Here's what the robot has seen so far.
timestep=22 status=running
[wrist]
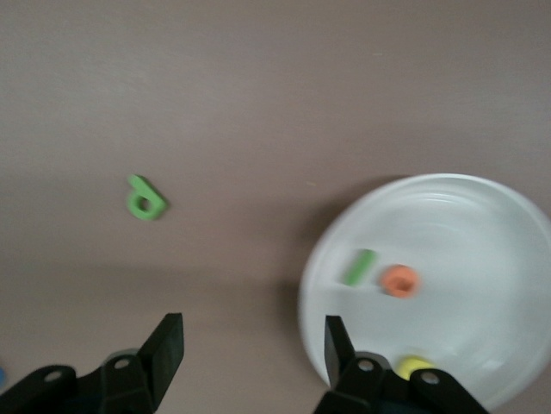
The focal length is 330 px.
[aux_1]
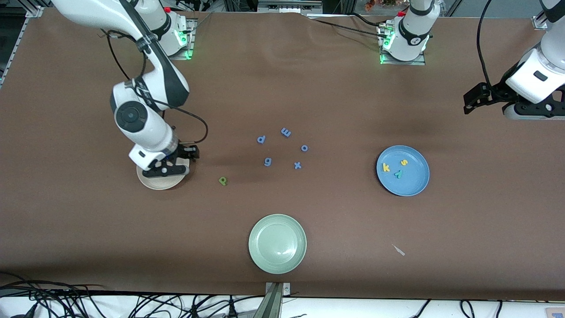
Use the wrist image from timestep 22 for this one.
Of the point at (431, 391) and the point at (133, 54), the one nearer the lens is the point at (431, 391).
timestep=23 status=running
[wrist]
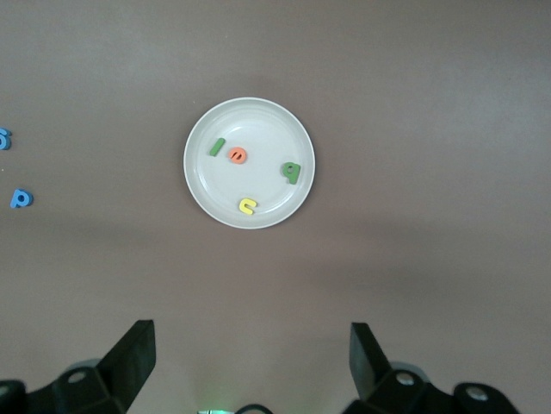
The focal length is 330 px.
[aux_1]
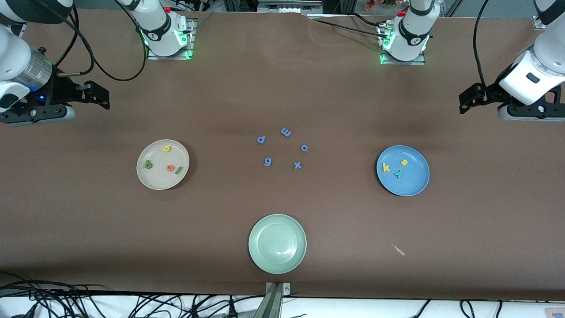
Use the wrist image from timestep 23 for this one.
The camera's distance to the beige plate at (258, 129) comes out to 51cm.
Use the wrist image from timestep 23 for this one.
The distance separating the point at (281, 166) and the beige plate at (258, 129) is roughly 7cm.
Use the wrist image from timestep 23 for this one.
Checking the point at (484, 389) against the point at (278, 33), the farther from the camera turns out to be the point at (278, 33).
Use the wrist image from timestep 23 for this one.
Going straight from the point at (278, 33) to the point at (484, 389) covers 50cm.
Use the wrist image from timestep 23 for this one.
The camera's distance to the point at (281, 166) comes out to 52cm.
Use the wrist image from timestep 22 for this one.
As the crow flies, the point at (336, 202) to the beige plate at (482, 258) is 12cm.
